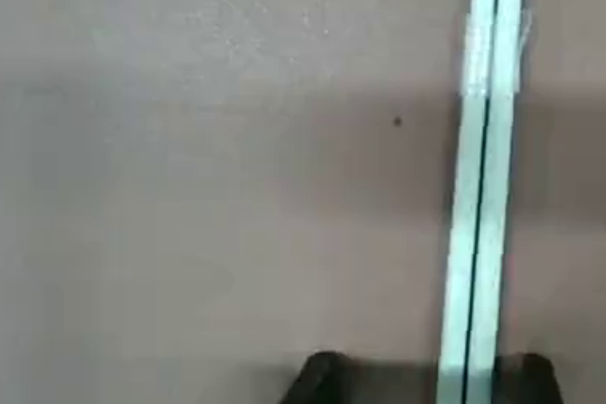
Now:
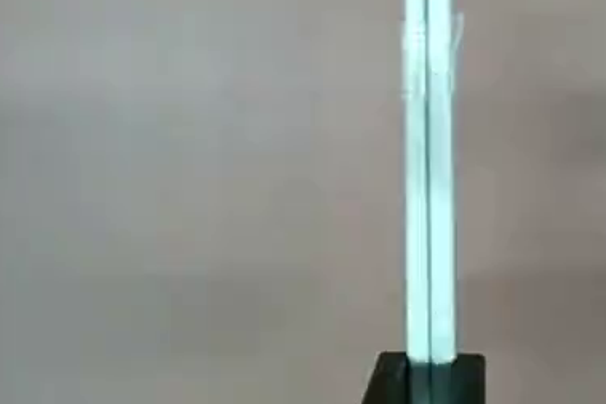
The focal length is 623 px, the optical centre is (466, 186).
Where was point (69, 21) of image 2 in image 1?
out of view
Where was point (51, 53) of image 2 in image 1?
out of view
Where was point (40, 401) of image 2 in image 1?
[202, 342]
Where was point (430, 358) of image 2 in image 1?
moved
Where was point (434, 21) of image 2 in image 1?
moved
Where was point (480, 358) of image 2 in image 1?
on the gripper
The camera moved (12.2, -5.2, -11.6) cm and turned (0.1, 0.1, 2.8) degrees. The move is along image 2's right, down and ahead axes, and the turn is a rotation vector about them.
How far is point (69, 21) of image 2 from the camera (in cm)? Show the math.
Match in image 1: out of view, so can't triangulate
Depth by eye ≈ 24.7 cm
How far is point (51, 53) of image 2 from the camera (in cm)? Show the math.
Match in image 1: out of view, so can't triangulate
Depth by eye ≈ 24.9 cm
